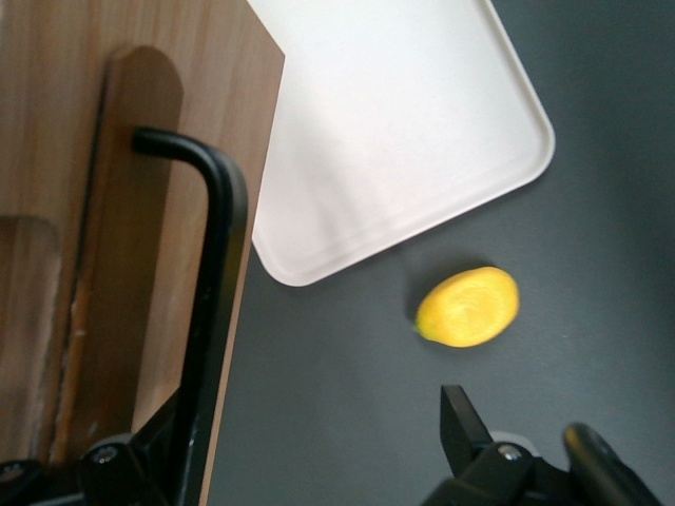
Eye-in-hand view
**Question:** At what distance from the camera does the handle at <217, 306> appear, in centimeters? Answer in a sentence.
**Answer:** From the lens, the handle at <217, 306> is about 10.2 cm away.

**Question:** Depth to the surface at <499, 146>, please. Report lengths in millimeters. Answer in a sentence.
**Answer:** The camera sees the surface at <499, 146> at a depth of 340 mm.

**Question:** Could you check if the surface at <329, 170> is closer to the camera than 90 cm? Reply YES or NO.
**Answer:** YES

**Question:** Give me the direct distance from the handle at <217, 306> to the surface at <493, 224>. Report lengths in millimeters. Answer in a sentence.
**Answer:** The straight-line distance between the handle at <217, 306> and the surface at <493, 224> is 295 mm.

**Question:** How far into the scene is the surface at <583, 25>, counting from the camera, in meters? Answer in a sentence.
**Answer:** The surface at <583, 25> appears at a camera distance of 0.324 m.

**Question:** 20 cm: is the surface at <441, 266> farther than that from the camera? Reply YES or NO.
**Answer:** YES

